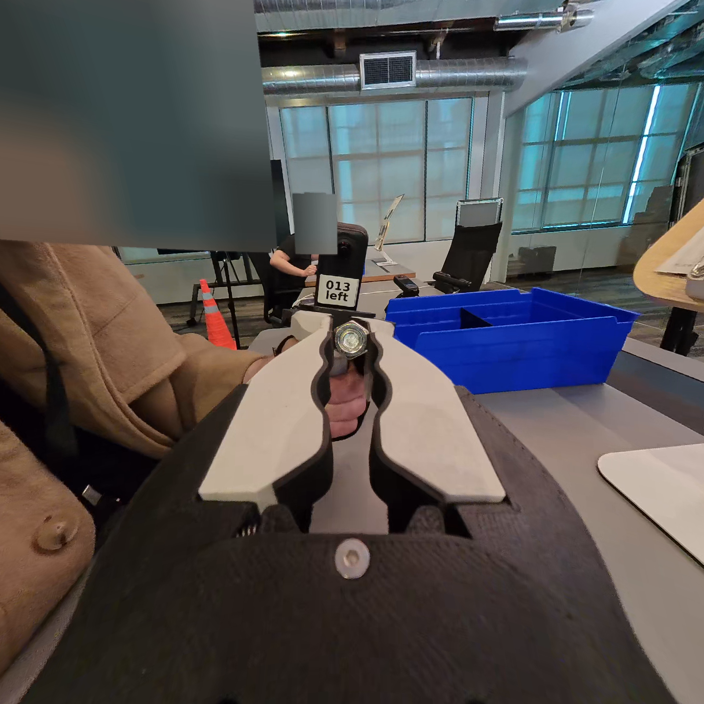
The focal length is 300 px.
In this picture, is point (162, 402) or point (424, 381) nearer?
point (424, 381)

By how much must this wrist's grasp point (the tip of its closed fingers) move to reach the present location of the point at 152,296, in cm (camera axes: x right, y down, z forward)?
(-327.0, -90.2, 469.1)

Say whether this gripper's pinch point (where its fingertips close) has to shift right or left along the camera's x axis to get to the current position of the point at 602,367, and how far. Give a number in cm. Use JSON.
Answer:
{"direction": "right", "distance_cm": 33.9}

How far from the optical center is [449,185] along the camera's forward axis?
492.9 centimetres

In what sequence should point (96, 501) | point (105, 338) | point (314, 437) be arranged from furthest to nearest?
point (105, 338) > point (96, 501) > point (314, 437)

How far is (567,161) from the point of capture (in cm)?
475.1

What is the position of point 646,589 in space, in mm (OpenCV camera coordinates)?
(184, 148, 184)

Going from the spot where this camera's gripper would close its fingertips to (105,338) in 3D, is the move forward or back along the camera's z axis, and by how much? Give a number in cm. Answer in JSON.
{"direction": "forward", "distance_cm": 10.6}

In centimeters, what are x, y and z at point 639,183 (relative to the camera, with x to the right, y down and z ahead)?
(462.9, -270.9, 475.9)

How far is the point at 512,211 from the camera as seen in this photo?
4779 mm

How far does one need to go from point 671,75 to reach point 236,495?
22.730ft

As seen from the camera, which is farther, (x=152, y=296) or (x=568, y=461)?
(x=152, y=296)

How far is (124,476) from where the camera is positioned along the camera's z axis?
264mm

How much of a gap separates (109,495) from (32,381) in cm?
10.7

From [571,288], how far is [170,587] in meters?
5.378

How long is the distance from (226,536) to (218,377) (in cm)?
30.3

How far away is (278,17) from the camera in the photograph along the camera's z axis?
2508mm

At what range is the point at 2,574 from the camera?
163 millimetres

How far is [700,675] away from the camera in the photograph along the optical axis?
14.9 centimetres

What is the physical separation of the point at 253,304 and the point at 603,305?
15.842 ft

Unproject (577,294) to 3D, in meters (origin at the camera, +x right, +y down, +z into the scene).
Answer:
(3.008, -0.771, 3.943)

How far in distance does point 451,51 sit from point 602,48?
1911 mm

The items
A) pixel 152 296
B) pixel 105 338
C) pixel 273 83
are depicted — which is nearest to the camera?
pixel 105 338

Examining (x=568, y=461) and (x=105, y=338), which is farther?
(x=568, y=461)

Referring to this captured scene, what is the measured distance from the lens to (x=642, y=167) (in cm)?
468.1

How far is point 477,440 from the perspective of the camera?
0.076 m

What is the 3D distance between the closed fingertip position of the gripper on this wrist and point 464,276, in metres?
1.346
